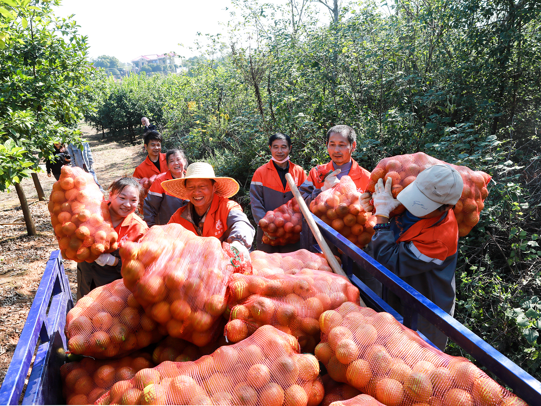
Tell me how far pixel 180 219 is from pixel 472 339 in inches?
85.1

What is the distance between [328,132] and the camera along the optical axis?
11.3ft

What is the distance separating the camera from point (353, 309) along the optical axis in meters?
1.58

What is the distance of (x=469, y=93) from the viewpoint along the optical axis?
5.08m

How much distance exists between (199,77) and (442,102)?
880 cm

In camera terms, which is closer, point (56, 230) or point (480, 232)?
point (56, 230)

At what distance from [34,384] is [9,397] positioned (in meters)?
0.22

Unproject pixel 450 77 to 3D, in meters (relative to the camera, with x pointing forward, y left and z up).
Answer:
(5.37, -2.79, 1.95)

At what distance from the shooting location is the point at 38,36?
5911 mm

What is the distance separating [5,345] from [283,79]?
6683 mm

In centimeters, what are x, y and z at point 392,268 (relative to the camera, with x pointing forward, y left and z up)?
(214, -76, -40)

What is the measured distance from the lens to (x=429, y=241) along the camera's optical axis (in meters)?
1.99

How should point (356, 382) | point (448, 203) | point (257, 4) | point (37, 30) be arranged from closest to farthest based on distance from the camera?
point (356, 382)
point (448, 203)
point (37, 30)
point (257, 4)

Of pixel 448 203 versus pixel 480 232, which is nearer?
pixel 448 203

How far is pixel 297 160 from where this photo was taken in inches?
278

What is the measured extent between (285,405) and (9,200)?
11.1 metres

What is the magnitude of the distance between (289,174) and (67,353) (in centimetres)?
213

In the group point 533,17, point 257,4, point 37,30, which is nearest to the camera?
point 533,17

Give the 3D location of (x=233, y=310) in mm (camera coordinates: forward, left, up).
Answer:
(1632, 172, -504)

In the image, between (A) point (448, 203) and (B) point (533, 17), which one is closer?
(A) point (448, 203)

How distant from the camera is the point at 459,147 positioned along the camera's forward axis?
4044 mm

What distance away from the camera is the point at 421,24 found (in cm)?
572

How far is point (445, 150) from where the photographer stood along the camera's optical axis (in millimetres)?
4322
